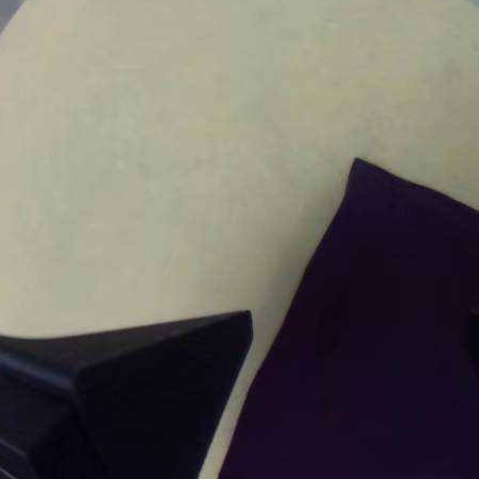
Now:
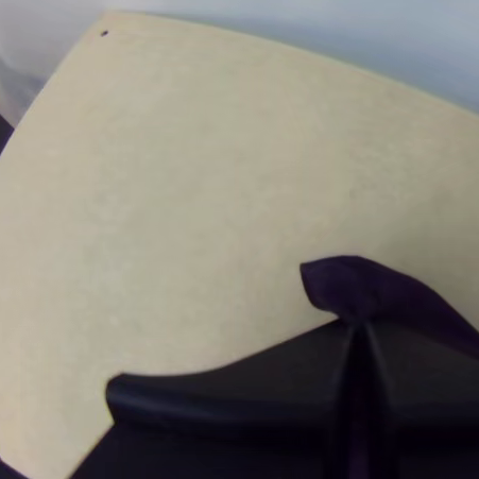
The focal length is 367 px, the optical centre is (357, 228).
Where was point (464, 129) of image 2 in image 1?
[472, 20]
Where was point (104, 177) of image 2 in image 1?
[118, 35]
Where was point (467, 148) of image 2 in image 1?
[475, 35]
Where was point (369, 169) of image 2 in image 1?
[385, 38]
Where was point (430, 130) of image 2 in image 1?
[442, 15]
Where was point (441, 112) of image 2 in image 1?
[452, 3]
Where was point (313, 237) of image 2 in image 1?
[332, 89]
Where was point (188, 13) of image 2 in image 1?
out of view
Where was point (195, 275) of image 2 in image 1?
[211, 119]
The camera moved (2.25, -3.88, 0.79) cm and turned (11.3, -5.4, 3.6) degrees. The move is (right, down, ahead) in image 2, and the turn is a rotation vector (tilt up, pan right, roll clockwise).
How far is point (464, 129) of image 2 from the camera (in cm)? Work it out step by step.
In image 1: (472, 20)
Lens distortion: too large to triangulate
Depth ≈ 21.1 cm
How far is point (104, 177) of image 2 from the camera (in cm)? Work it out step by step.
In image 1: (118, 35)
Lens distortion: too large to triangulate
Depth ≈ 17.7 cm
